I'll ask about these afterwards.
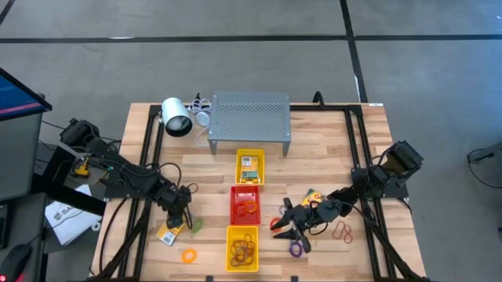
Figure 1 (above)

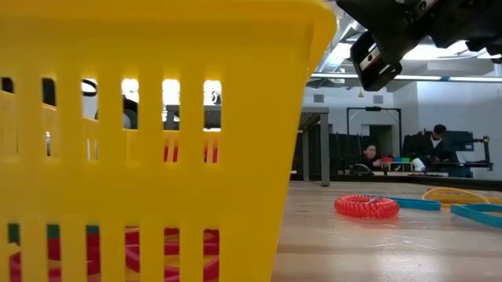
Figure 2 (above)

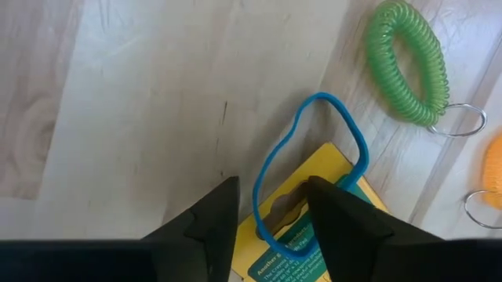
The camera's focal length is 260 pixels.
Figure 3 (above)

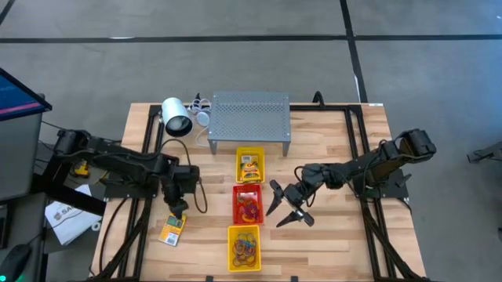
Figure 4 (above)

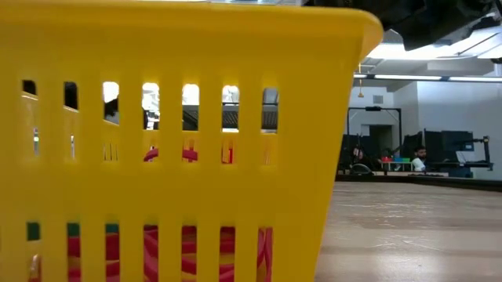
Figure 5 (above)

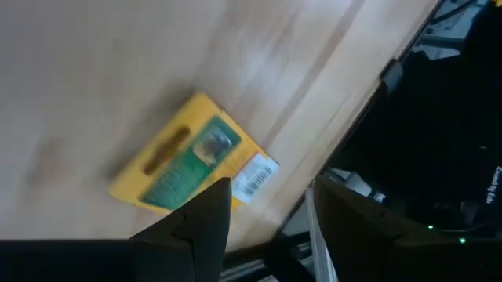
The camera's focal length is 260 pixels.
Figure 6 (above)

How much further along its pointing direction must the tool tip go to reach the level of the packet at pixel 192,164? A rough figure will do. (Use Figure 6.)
0.04 meters.
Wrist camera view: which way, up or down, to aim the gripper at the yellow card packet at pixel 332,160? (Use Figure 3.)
Up.
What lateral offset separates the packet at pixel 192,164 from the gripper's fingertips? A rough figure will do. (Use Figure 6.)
Left 0.05 meters.
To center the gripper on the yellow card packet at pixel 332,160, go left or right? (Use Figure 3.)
Right.
